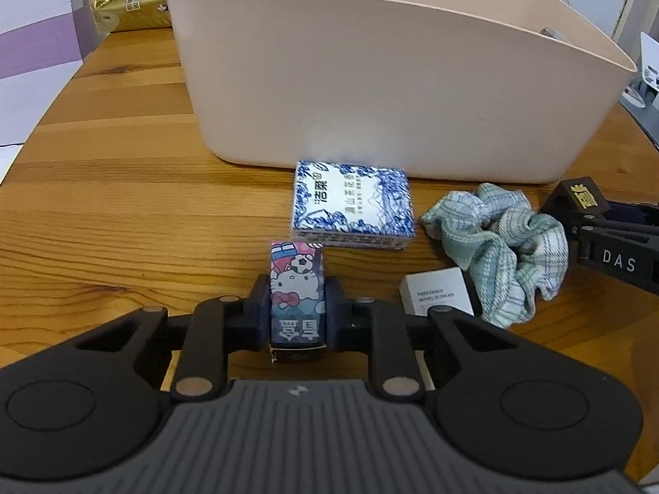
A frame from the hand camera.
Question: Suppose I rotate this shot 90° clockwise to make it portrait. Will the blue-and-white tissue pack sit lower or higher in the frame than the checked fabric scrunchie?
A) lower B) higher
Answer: B

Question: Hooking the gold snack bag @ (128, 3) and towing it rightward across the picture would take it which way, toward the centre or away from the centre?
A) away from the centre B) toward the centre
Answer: B

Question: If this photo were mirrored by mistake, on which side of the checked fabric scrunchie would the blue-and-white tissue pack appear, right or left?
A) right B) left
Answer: A

